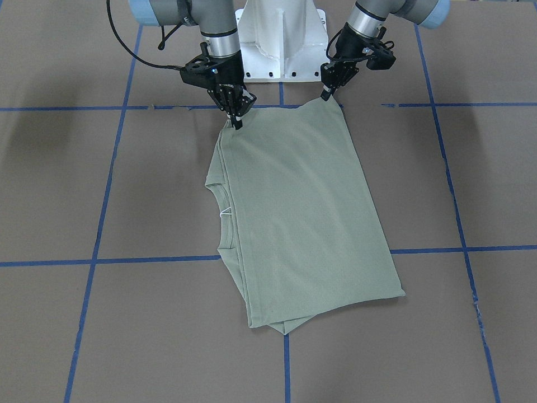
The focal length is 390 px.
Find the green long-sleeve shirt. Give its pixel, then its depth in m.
(309, 240), 0.842 m
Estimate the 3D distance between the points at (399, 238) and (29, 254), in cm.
79.1
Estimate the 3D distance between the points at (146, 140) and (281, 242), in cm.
42.0
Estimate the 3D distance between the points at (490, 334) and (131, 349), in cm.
71.2
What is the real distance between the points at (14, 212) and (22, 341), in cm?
28.3
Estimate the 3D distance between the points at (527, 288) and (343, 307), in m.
0.398
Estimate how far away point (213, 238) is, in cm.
84.3
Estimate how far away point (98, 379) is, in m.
0.721
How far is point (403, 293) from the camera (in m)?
0.799
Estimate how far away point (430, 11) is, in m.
0.821
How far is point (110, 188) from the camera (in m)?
0.879
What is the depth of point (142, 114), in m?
0.970
